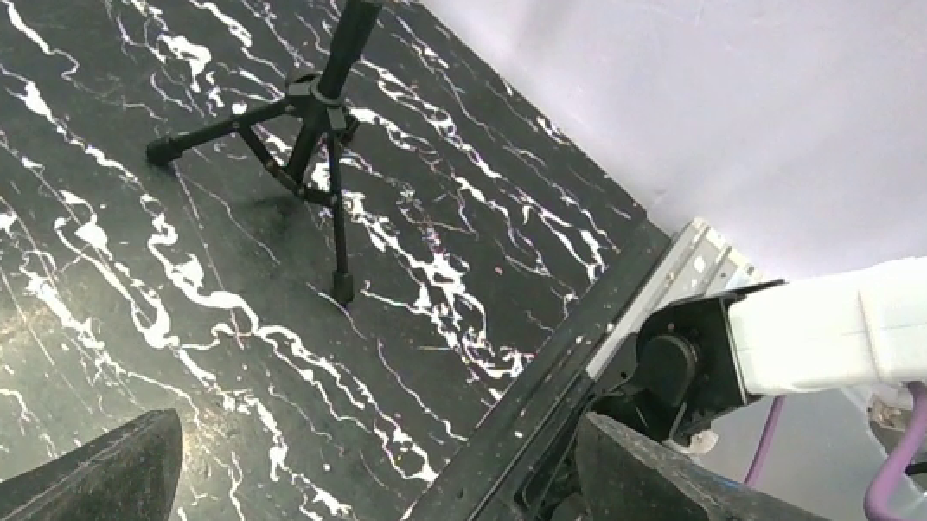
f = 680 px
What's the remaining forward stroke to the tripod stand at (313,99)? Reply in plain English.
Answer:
Counting only the direction the gripper points, the tripod stand at (313,99) is ahead of the jaw tips by 289 mm.
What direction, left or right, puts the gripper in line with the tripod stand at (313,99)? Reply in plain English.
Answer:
Relative to the gripper, the tripod stand at (313,99) is on the left.
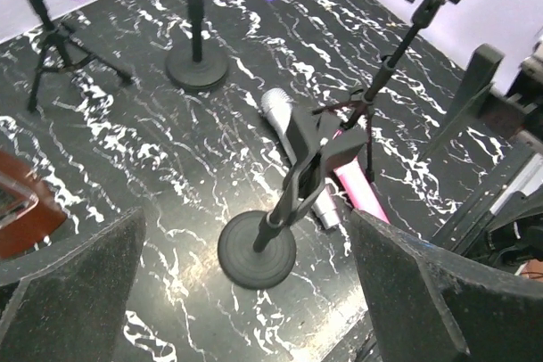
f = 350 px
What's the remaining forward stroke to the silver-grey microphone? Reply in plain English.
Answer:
Counting only the direction the gripper points, the silver-grey microphone is ahead of the jaw tips by 355 mm.
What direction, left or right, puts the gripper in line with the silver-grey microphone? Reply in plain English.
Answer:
Relative to the gripper, the silver-grey microphone is on the right.
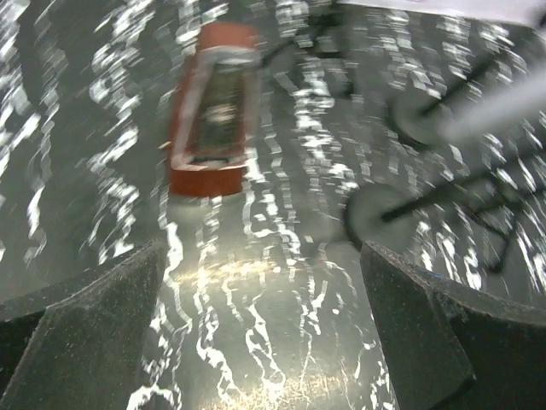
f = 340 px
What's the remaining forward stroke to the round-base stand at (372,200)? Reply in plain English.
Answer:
Counting only the direction the gripper points, the round-base stand at (372,200) is ahead of the jaw tips by 222 mm.
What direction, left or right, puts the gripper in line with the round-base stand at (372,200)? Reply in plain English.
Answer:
Relative to the gripper, the round-base stand at (372,200) is on the right.
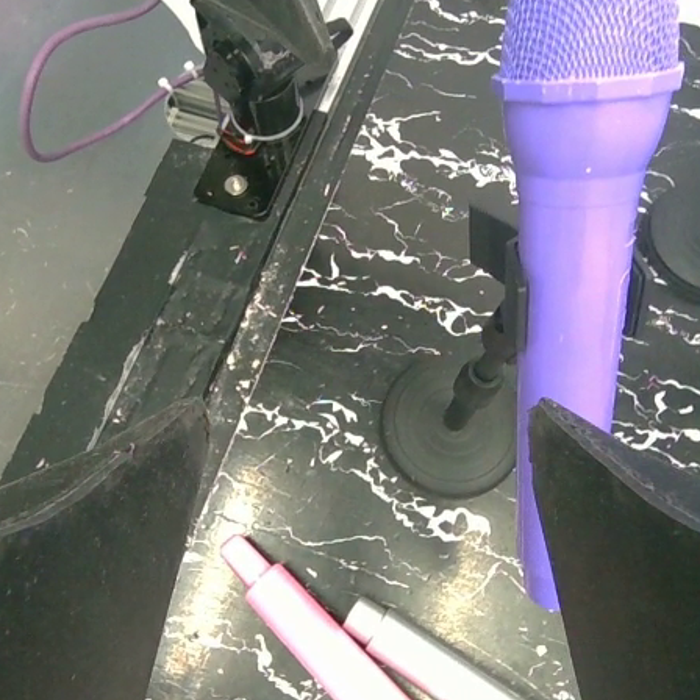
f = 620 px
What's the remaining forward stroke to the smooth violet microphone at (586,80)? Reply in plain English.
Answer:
Counting only the direction the gripper points, the smooth violet microphone at (586,80) is ahead of the jaw tips by 60 mm.
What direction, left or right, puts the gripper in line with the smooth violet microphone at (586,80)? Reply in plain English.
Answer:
Relative to the gripper, the smooth violet microphone at (586,80) is on the right.
